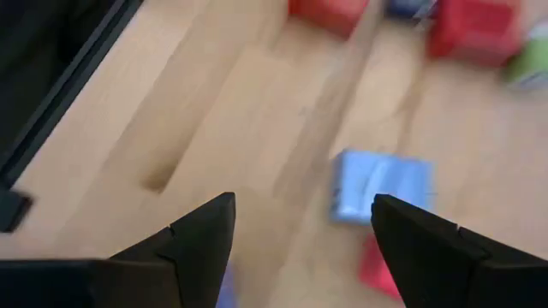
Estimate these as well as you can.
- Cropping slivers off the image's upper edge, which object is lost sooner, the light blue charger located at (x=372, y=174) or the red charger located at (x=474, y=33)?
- the red charger
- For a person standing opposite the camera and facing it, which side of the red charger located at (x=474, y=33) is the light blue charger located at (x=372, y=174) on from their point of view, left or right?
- right
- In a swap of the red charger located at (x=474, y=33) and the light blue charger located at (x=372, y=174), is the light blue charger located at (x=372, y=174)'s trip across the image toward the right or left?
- right
